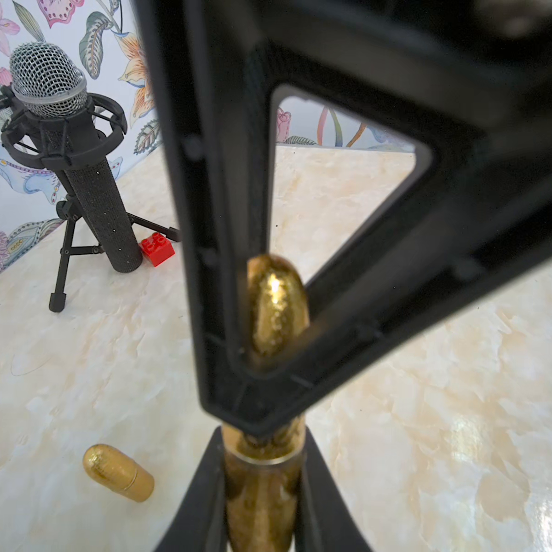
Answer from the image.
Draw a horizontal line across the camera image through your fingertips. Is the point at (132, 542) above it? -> No.
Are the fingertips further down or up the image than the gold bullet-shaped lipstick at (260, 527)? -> In the image, the fingertips appear further up.
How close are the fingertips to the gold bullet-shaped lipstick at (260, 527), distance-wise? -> The Euclidean distance from the gripper fingertips to the gold bullet-shaped lipstick at (260, 527) is 0.9 in.
